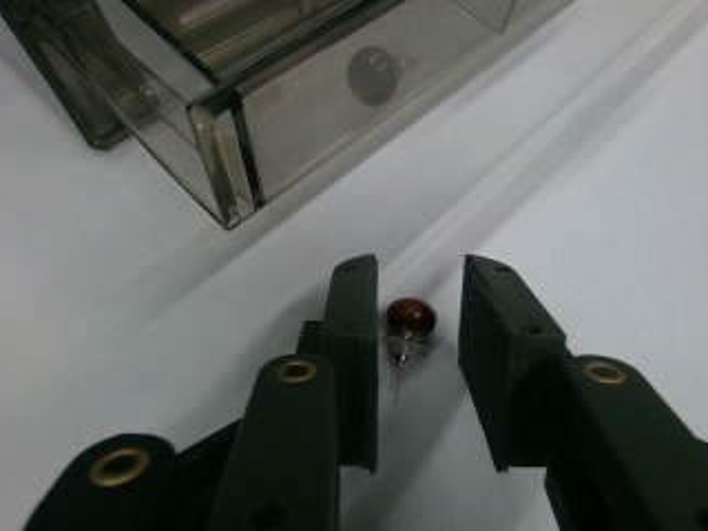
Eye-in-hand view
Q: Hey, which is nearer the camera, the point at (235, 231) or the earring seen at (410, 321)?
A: The earring seen at (410, 321)
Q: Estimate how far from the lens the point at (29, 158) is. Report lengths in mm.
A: 138 mm
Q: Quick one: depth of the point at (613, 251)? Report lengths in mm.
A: 130 mm
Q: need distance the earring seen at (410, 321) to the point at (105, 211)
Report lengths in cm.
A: 8.7 cm
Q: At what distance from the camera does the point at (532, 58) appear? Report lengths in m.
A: 0.164 m
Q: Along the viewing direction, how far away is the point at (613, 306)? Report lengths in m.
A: 0.122 m
